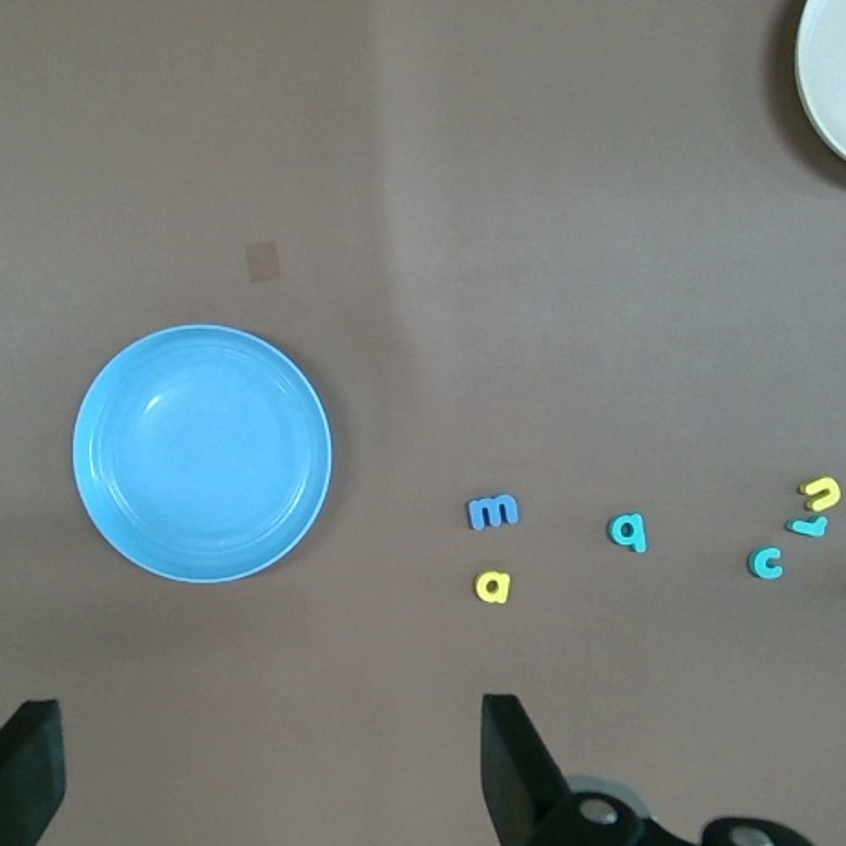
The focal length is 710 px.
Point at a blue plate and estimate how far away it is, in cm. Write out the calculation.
Position in the image: (201, 433)
Endpoints: (74, 454), (331, 454)
Size in the image = 331 - 74 = 257 px
True size ≈ 19.8 cm
Depth = focal length * true size / size in the image = 710 * 19.8 / 257 = 54.7 cm
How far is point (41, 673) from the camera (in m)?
0.585
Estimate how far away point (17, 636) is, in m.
0.582
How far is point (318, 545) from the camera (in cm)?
56.9
